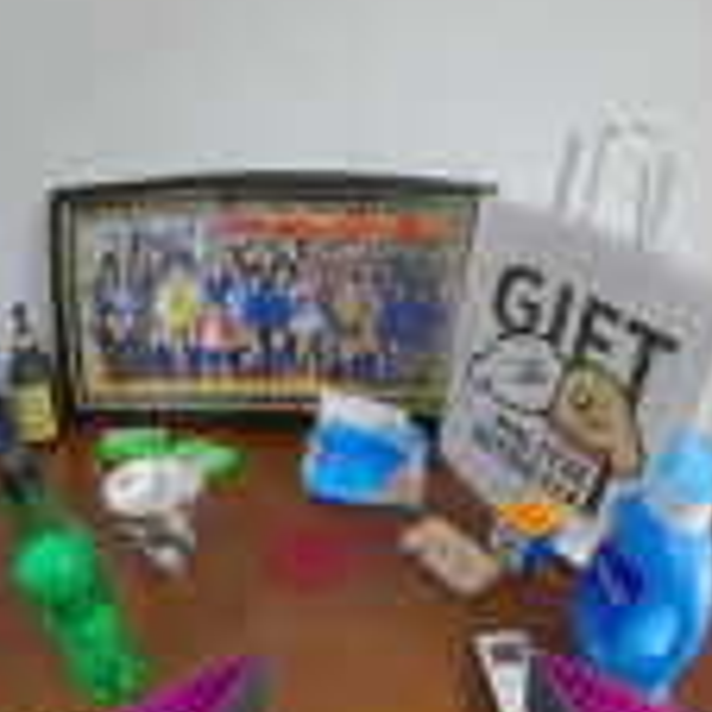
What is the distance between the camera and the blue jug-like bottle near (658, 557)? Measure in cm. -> 34.9 cm
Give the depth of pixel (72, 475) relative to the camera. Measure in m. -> 0.660 m
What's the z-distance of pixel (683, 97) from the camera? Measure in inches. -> 26.1 in
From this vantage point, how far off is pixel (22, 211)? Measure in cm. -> 72.5 cm
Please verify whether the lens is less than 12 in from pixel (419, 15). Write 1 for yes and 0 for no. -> 0
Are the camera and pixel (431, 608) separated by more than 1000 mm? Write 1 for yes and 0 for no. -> 0
